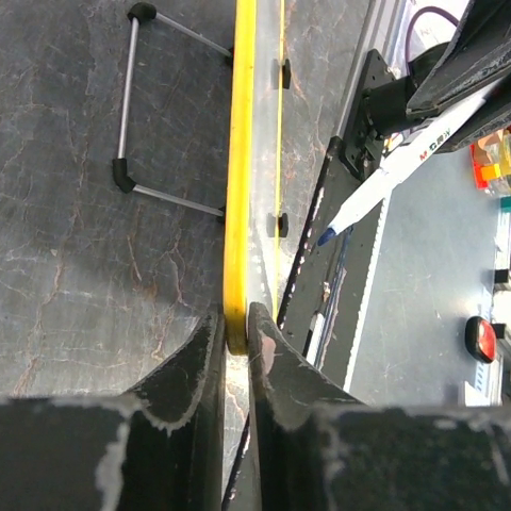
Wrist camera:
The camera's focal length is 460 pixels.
Question: Is the tool tip left of the marker near (425,141)?
Answer: yep

Question: Given the gripper's current pointing direction, how far ahead of the fingertips is the marker near (425,141)?
Answer: 4.9 centimeters

